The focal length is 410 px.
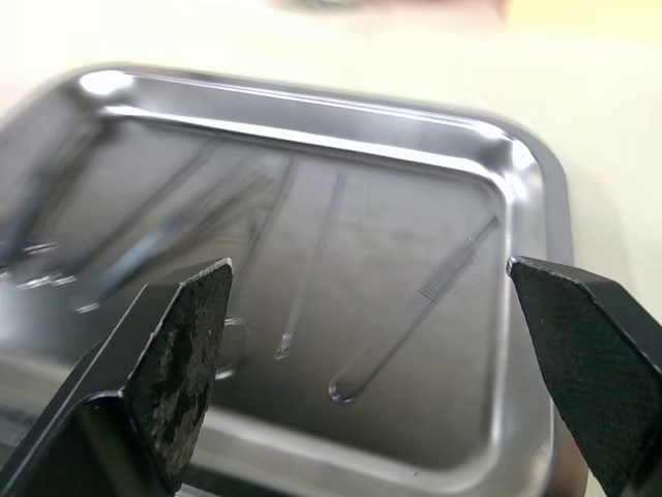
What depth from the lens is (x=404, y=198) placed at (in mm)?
217

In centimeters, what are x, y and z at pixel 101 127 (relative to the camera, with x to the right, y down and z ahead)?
(-13.6, -6.9, 23.9)

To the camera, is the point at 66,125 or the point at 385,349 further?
the point at 66,125

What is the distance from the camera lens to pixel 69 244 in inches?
7.79

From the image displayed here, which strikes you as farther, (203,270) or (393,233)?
(393,233)

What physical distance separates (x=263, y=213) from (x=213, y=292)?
0.128 meters

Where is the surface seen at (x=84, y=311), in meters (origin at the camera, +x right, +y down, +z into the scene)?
(-0.107, 0.029, 0.174)

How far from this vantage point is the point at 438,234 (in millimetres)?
205

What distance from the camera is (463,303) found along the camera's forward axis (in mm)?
179

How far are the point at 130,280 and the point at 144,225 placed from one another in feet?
0.114

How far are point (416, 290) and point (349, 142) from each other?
9.5 centimetres

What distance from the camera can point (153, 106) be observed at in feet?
0.808

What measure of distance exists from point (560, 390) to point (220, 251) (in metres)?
0.156

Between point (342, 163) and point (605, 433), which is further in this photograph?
point (342, 163)

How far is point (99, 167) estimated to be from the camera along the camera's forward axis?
232mm

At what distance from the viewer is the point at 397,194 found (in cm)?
21.8

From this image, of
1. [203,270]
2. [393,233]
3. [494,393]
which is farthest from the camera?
[393,233]

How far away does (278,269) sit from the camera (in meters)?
0.190

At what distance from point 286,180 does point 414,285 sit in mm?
92

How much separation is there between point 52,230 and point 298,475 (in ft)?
0.562

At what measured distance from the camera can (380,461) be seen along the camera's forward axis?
0.137 m

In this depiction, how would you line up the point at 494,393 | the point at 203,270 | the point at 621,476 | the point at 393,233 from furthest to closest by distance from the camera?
the point at 393,233 > the point at 494,393 > the point at 203,270 > the point at 621,476

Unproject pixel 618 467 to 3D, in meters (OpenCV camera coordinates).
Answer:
(0.046, 0.036, 0.064)
